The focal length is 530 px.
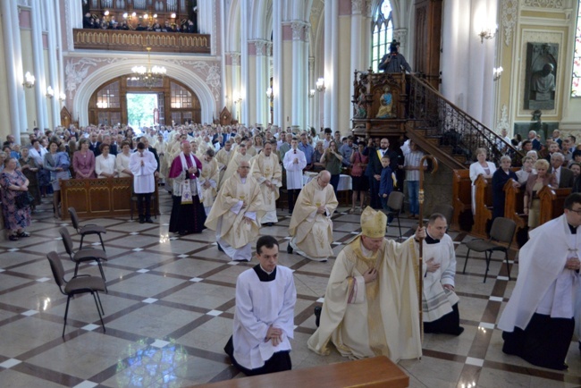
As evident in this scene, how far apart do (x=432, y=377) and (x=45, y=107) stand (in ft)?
72.9

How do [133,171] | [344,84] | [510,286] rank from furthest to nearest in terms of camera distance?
[344,84]
[133,171]
[510,286]

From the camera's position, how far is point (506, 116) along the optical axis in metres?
21.5

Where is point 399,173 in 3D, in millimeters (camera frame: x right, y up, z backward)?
(2499, 459, -12164)

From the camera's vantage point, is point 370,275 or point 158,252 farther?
point 158,252

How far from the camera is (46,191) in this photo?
1537 centimetres

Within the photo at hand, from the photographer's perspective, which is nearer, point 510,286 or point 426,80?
point 510,286

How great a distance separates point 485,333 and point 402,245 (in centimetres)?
167

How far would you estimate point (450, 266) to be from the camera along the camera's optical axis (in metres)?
5.60

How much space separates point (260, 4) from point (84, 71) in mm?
12931

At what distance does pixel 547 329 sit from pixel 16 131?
15529 millimetres

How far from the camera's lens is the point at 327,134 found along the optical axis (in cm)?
1463

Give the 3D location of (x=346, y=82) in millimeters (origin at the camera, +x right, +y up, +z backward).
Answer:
(1831, 3647, -17469)

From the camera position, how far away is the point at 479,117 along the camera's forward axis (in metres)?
13.8

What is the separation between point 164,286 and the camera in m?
7.43

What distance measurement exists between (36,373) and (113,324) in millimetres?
1193

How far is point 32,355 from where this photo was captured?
5309mm

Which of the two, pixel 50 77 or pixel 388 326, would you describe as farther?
pixel 50 77

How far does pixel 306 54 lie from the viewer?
22.8 meters

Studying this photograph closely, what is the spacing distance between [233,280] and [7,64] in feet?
39.4

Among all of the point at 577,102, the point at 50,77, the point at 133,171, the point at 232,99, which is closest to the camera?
the point at 133,171

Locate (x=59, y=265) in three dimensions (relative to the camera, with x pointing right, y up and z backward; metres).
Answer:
(-2.47, -0.76, -5.71)

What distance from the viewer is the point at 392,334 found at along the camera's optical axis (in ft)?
16.4
